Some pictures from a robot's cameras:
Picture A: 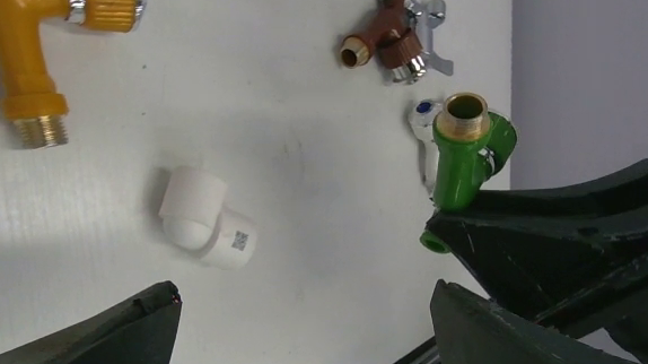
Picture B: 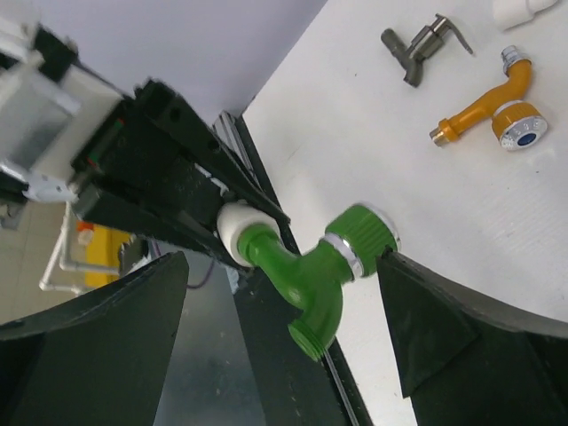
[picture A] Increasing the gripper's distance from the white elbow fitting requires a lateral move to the right.
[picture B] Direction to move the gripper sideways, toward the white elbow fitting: right.
